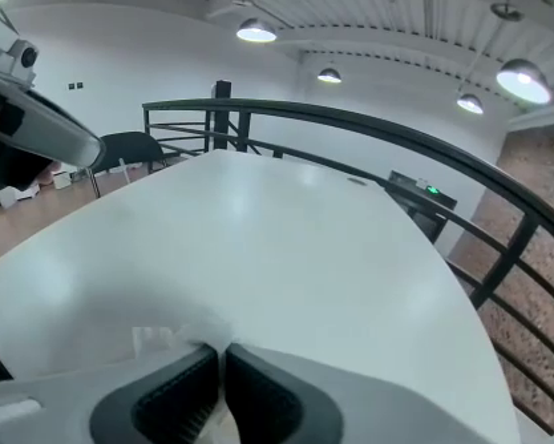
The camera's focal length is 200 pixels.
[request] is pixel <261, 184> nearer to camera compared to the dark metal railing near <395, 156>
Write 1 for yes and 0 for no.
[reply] 1
